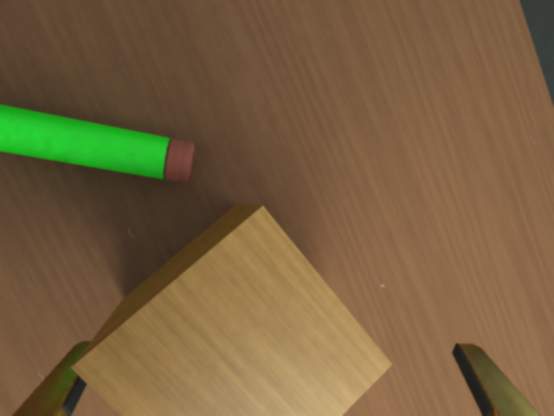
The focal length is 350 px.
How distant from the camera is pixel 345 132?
0.492 ft

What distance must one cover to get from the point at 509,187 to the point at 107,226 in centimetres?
18.0

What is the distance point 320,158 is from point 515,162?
0.327ft

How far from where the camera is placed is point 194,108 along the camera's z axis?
136 mm

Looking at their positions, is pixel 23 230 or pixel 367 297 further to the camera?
pixel 367 297

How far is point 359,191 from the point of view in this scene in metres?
0.152

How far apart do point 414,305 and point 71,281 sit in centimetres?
14.2

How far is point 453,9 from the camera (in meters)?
0.160

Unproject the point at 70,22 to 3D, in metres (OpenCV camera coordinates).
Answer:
(-0.074, -0.067, 0.126)

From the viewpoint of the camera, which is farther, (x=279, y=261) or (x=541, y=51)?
(x=541, y=51)

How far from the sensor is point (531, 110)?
17.1cm

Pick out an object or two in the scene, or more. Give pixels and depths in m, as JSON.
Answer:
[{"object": "cube", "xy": [233, 333], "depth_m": 0.085}, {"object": "marker", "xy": [93, 145], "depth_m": 0.115}]

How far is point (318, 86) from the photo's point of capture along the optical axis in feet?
0.481

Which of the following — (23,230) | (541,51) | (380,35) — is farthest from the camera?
(541,51)

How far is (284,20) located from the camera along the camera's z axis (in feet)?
0.469

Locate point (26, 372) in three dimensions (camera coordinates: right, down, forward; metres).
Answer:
(-0.090, 0.059, 0.125)

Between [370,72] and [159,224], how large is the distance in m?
0.109

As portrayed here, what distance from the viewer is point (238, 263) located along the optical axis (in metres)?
0.085
